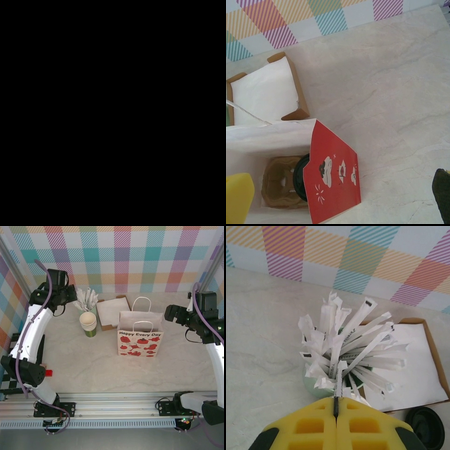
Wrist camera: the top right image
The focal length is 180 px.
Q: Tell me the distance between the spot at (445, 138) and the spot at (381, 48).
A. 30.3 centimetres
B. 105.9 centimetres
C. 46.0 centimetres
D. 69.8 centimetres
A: A. 30.3 centimetres
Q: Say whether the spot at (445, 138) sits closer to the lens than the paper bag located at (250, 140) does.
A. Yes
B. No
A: B. No
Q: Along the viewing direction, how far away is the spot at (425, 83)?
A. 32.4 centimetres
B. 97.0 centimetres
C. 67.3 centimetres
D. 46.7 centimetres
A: D. 46.7 centimetres
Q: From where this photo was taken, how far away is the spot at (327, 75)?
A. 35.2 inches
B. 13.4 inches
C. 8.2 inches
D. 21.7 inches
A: D. 21.7 inches
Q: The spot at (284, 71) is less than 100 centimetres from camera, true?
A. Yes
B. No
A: A. Yes
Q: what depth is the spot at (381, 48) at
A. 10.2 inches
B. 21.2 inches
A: B. 21.2 inches
